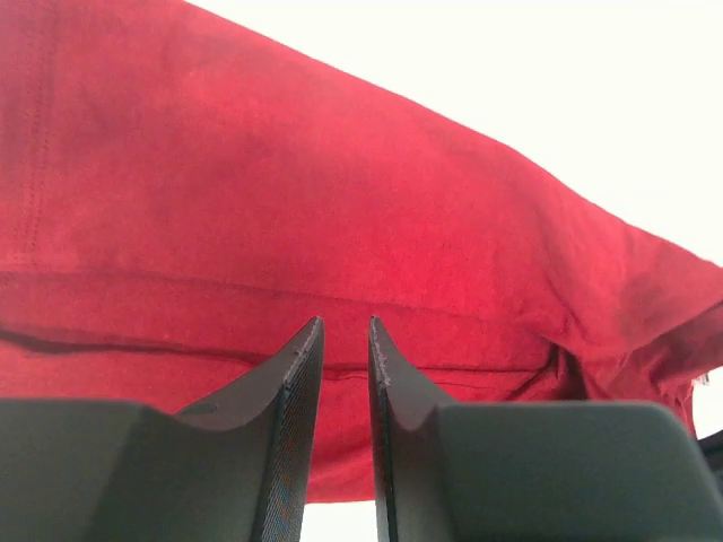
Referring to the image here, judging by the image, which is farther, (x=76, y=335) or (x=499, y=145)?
(x=499, y=145)

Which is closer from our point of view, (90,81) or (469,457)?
(469,457)

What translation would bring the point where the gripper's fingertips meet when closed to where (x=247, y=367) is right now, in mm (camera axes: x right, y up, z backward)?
(-55, -33, -90)

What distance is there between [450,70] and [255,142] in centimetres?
13.0

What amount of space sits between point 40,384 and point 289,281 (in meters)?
0.12

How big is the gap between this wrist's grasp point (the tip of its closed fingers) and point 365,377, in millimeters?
138

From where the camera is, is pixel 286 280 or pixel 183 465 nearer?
pixel 183 465

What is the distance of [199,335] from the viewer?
0.23m

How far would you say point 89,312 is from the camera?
20.5cm

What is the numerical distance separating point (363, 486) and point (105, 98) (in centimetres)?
26.5

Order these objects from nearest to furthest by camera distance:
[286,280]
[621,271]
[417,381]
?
[417,381] → [286,280] → [621,271]

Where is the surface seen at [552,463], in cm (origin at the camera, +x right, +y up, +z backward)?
(1.4, -1.3, -3.1)

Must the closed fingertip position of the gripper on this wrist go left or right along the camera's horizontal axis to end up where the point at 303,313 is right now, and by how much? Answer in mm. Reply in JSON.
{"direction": "left", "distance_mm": 27}

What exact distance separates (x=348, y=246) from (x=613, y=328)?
24.7 centimetres

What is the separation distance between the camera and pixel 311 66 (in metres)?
0.23

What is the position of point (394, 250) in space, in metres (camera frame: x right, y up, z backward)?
(0.021, 0.015, -0.275)

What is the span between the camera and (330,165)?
0.804ft

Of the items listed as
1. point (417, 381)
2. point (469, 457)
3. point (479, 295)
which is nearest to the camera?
point (469, 457)

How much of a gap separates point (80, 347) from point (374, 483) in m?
0.20

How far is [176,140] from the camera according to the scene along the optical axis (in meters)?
0.21

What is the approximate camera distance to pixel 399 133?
0.857ft

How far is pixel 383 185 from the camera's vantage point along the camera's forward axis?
0.26m

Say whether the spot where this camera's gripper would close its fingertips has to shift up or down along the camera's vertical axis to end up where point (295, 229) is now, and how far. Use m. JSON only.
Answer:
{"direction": "up", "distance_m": 0.041}

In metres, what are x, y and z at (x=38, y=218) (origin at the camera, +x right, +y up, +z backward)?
(-0.139, 0.024, -0.189)

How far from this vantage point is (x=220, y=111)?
0.21 meters

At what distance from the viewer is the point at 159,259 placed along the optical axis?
0.702 feet

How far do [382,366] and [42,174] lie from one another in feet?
0.58
